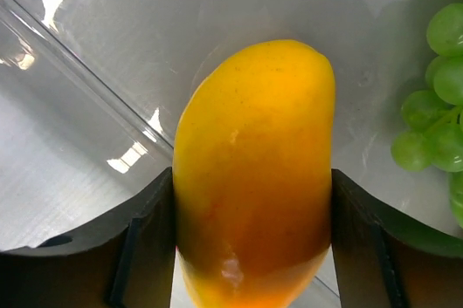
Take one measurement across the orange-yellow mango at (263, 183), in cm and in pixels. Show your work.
True size ≈ 5.6 cm
Endpoints: (174, 181), (330, 186)
Size in pixels = √((330 − 174)² + (186 − 181)²) = 156 px
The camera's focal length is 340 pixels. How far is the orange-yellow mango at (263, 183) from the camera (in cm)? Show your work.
Depth = focal length × true size / size in pixels = 340 × 5.6 / 156 = 12.2 cm
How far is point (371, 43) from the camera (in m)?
0.149
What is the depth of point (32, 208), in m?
0.168
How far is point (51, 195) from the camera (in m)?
0.166
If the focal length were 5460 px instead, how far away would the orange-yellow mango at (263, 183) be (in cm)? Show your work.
Depth = focal length × true size / size in pixels = 5460 × 5.6 / 156 = 196.0 cm
